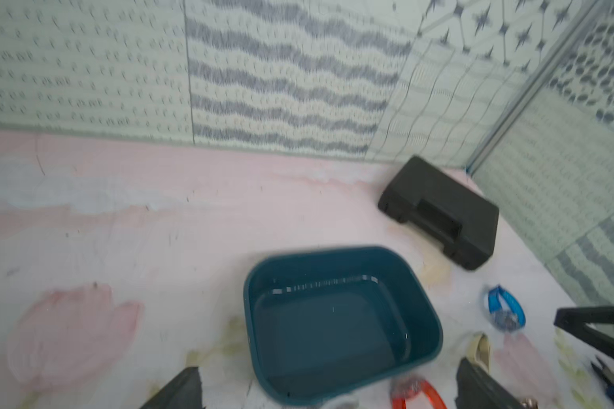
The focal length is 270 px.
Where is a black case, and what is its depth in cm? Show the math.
Location: (424, 198)
Edge pixels: (393, 179), (494, 246)
Apparent size = √((494 - 393)² + (246 - 179)²) = 121 px
True size ≈ 21.7 cm
Depth = focal length · true size / apparent size = 270 · 21.7 / 121 = 48.4 cm
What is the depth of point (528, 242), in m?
0.741
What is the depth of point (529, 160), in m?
0.734
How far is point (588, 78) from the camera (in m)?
0.603
